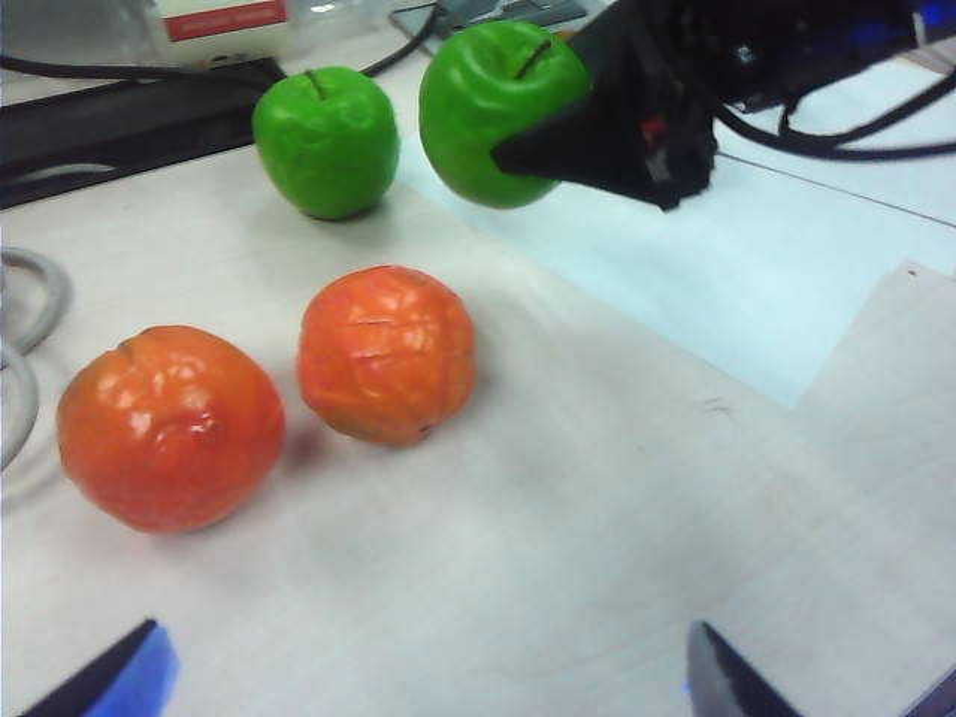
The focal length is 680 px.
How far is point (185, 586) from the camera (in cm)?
26.2
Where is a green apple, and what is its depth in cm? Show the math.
Location: (323, 123)
Endpoints: (264, 164), (393, 121)
Apparent span = sqrt((393 - 264)^2 + (164 - 121)^2) = 136 px
Physical span ≈ 7.4 cm
Distance = focal length * physical span / apparent span = 680 * 7.4 / 136 = 37.0 cm
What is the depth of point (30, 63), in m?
0.370
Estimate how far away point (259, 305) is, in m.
0.357
